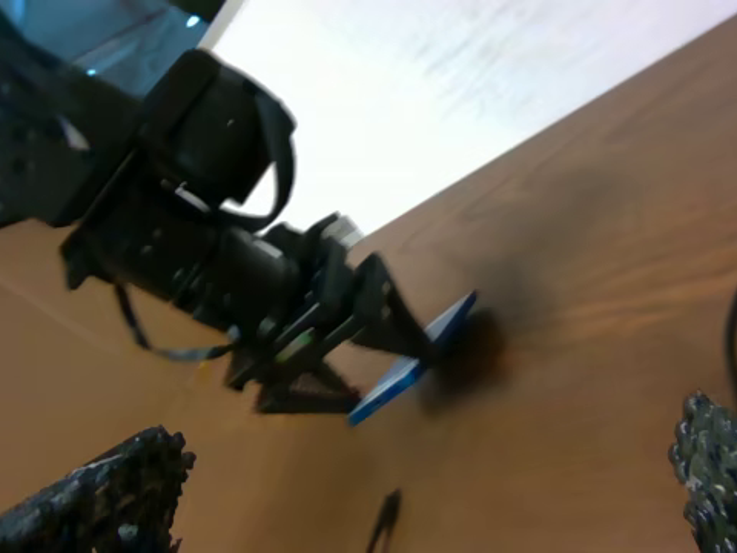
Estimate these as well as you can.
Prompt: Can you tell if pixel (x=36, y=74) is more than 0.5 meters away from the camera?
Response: No

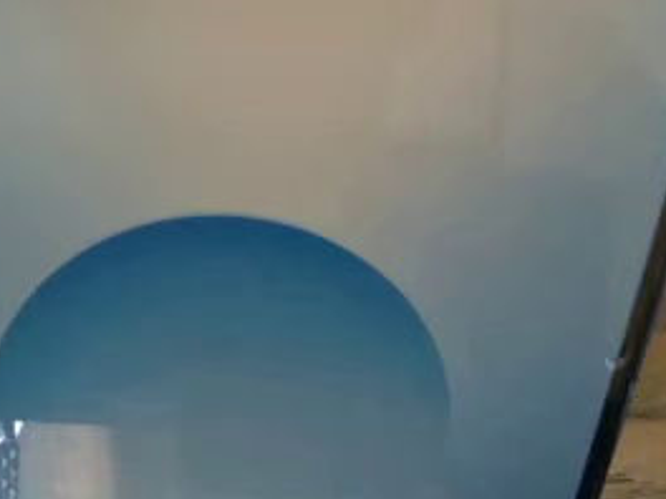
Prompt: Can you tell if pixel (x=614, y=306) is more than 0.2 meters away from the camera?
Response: No

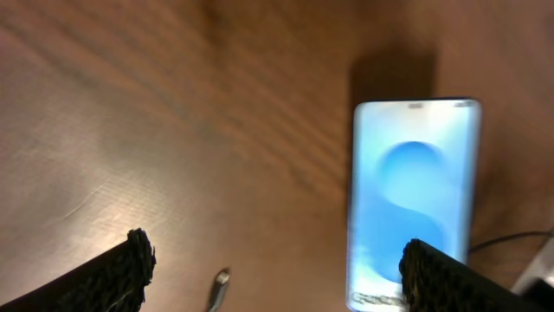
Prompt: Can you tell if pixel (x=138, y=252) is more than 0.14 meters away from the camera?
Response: No

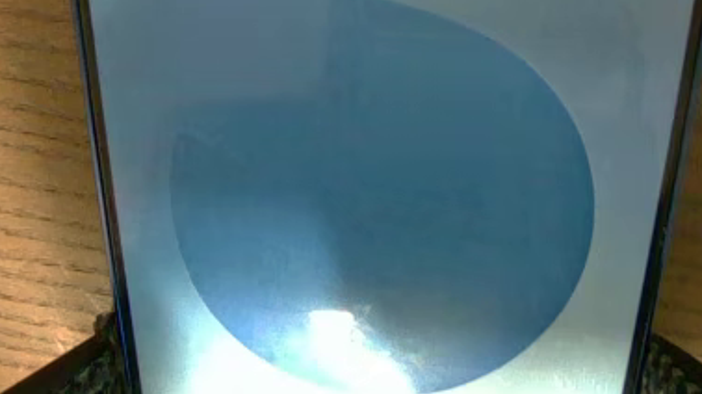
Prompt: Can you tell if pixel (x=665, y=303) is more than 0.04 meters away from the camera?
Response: Yes

